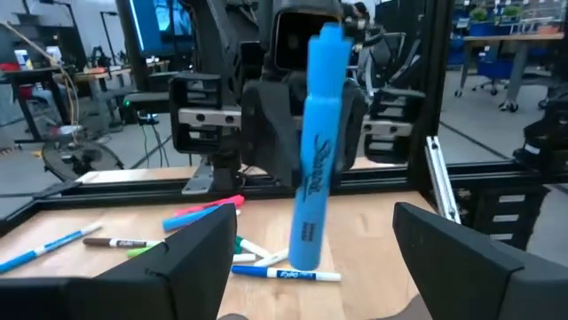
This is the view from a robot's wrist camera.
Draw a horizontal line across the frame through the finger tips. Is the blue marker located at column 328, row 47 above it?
Yes.
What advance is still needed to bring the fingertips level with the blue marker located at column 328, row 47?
The forward offset of the blue marker located at column 328, row 47 from the gripper's fingertips along the gripper's pointing direction is 2.7 centimetres.
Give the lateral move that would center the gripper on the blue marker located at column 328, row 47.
The left-right offset of the blue marker located at column 328, row 47 with respect to the end effector is 0.7 centimetres right.
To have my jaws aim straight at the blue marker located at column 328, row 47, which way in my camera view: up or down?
Going by the hand-eye camera, the hand must shift toward the blue marker located at column 328, row 47 up.
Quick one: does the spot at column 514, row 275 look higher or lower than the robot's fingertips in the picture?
The spot at column 514, row 275 is lower in the picture.
